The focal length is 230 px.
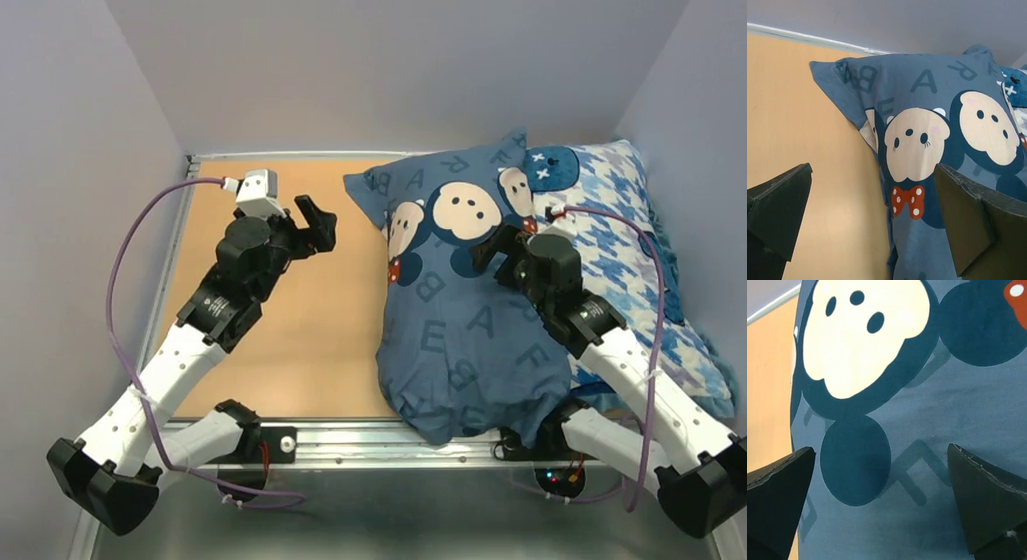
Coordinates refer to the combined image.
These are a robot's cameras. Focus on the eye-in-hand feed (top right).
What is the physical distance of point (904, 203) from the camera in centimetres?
37.2

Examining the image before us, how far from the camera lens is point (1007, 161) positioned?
38.6cm

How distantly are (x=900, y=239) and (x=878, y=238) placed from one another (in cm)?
8.5

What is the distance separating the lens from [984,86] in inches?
17.75

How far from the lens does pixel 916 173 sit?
368 mm

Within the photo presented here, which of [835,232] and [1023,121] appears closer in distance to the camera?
[835,232]

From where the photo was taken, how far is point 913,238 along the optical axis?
0.342 m

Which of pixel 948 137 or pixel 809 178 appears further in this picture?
pixel 948 137

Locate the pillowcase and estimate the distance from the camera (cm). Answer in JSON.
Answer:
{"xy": [956, 87], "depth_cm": 42.6}

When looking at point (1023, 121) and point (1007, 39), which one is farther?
point (1007, 39)

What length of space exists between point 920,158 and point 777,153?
26.4 cm

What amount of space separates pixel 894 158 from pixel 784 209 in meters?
0.310

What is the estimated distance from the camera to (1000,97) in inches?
17.92

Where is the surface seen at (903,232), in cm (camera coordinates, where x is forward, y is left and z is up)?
(35.9, -2.5, -14.7)

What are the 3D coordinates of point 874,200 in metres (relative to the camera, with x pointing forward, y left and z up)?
(0.464, 0.025, -0.123)

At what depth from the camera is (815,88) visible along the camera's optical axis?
520 millimetres

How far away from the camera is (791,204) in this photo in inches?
4.59

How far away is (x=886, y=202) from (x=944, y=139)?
18.1cm
